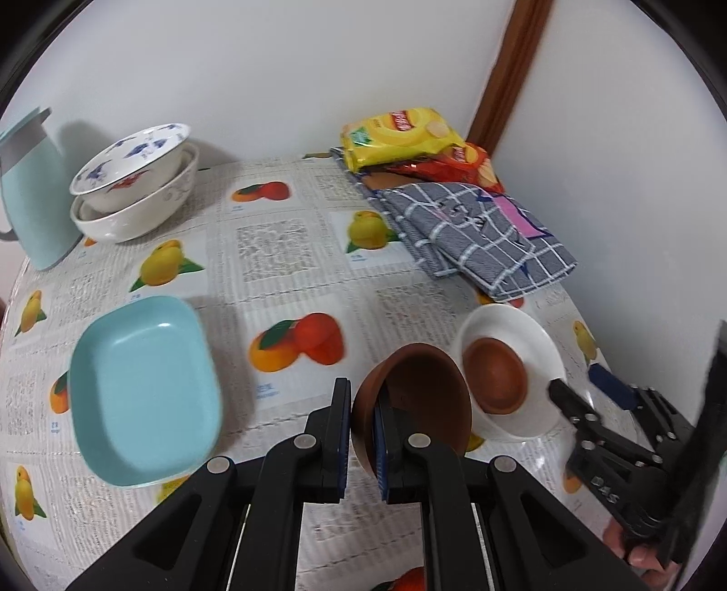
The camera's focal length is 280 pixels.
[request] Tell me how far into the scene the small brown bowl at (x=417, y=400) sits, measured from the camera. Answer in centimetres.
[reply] Roughly 13.5 centimetres from the viewpoint.
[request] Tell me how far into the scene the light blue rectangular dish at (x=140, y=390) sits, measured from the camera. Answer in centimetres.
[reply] Roughly 17.3 centimetres from the viewpoint.
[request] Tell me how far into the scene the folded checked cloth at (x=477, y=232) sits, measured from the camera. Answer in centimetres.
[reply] Roughly 33.3 centimetres from the viewpoint.
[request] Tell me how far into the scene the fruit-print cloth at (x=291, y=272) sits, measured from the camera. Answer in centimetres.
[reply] Roughly 27.9 centimetres from the viewpoint.
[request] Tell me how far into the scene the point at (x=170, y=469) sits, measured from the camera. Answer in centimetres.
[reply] Roughly 15.0 centimetres from the viewpoint.
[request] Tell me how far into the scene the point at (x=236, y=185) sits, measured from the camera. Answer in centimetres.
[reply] Roughly 35.0 centimetres from the viewpoint.
